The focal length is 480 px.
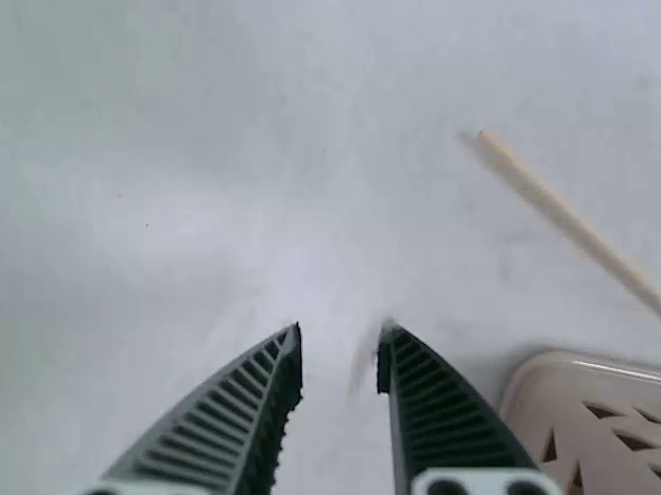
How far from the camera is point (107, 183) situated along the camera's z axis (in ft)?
0.568

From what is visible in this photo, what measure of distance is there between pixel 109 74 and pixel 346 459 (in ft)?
0.609

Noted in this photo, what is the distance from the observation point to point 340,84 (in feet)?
0.563

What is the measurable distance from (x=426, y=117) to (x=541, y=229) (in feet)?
0.213

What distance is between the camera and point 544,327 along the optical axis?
0.672 ft

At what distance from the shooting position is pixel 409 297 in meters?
0.196

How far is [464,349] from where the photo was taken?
8.08 inches

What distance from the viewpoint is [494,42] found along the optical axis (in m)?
0.171

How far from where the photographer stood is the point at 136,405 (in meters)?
0.202

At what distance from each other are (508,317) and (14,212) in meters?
0.197

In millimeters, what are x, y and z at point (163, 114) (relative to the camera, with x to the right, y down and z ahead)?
(-60, -47, 169)

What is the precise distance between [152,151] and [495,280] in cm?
14.3

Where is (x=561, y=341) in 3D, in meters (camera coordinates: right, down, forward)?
(0.098, 0.040, 0.207)

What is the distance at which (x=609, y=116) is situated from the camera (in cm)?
18.2

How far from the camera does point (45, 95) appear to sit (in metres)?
0.162

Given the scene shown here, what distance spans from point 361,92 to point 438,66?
0.095ft

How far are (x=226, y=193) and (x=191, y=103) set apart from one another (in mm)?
34

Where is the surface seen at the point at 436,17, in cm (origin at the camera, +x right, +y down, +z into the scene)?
(3.7, -8.0, 16.7)
